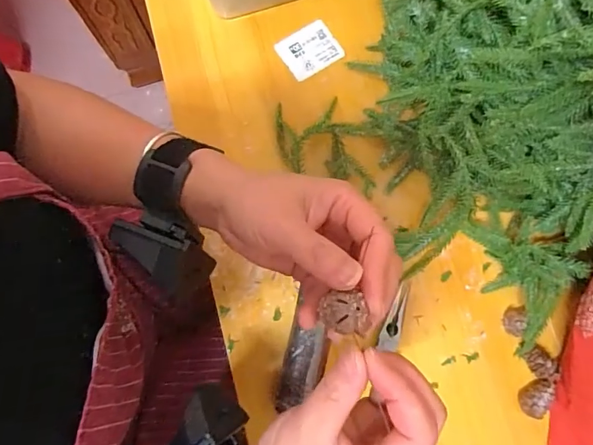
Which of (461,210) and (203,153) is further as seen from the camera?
(461,210)

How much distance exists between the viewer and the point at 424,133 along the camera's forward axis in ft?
1.267

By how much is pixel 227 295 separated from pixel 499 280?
0.257 metres

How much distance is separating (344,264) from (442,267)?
0.239 metres

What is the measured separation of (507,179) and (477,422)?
222 millimetres

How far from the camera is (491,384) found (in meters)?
0.397

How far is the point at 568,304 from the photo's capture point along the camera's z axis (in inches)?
16.39

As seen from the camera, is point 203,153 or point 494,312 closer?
point 203,153

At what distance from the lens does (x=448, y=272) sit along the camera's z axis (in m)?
0.412

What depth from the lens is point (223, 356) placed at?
451 millimetres

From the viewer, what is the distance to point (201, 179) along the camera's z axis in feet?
0.858

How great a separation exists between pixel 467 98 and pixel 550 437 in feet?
1.006

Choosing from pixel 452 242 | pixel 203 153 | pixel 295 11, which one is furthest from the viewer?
pixel 295 11

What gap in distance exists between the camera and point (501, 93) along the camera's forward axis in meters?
0.366

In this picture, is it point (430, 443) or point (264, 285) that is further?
point (264, 285)

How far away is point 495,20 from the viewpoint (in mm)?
363

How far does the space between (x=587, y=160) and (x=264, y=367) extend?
1.079 feet

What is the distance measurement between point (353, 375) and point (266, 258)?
9.3 cm

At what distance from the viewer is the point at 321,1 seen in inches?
18.27

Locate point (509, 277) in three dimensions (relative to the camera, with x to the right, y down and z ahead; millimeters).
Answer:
(197, 51, 402)

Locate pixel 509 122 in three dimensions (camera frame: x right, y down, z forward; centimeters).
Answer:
(18.1, -8.5, 36.8)

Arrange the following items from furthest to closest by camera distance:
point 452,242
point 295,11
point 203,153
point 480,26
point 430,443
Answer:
1. point 295,11
2. point 452,242
3. point 480,26
4. point 203,153
5. point 430,443

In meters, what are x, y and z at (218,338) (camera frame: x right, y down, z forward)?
(-0.083, 0.123, 0.460)
